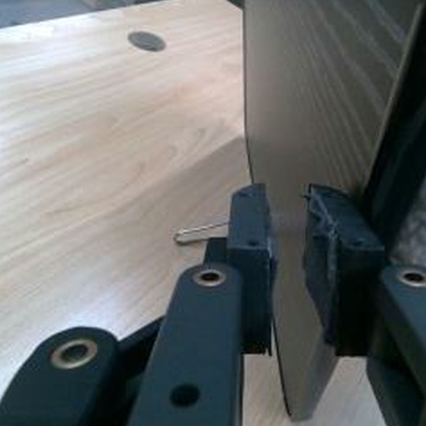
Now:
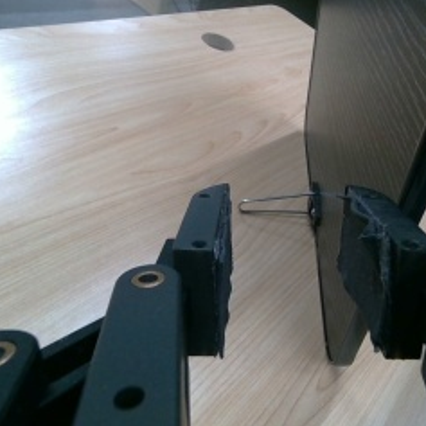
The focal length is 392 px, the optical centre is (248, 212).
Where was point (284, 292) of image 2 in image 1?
hidden
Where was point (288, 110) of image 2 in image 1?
[228, 114]
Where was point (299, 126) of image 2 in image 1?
[240, 131]
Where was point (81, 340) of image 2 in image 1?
on the gripper
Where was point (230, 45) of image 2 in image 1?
[161, 44]
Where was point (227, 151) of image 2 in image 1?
[160, 172]
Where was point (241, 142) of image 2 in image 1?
[176, 159]
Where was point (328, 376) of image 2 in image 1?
out of view
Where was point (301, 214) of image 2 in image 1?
hidden
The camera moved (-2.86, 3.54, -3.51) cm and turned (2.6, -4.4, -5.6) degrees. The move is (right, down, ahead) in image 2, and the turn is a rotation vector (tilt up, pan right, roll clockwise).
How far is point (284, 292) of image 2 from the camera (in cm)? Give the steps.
Same point in image 1: hidden, so can't triangulate
Depth ≈ 30.9 cm
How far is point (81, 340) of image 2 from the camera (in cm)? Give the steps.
Same point in image 1: it moves with the camera, so can't triangulate
Depth ≈ 6.9 cm
